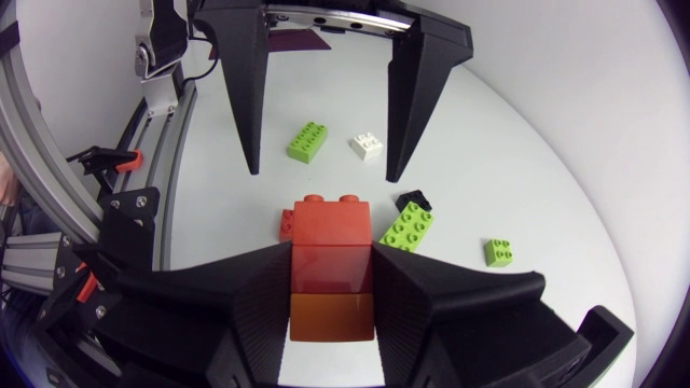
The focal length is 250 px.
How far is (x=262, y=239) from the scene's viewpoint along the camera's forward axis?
244 mm

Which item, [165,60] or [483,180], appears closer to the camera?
[165,60]

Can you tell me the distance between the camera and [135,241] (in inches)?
5.96

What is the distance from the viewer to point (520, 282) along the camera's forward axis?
3.9cm

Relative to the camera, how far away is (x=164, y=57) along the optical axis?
0.866 ft

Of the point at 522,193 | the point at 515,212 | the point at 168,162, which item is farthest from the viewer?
the point at 522,193

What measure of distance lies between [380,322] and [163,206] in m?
0.24

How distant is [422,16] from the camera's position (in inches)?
3.85

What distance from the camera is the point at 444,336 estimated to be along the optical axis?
0.03 metres

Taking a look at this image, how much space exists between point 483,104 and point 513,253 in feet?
1.52

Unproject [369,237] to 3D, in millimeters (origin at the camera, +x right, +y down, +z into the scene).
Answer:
(14, 23, 100)

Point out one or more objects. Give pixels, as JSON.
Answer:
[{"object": "black brick", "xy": [411, 196]}]

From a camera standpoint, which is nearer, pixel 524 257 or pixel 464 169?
pixel 524 257

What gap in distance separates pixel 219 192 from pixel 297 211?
21.1cm

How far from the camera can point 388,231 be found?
0.22 m

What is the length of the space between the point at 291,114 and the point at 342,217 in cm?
32.6

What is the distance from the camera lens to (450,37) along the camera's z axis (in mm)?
103

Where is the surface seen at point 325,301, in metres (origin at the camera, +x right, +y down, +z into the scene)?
(-0.004, 0.046, 0.086)
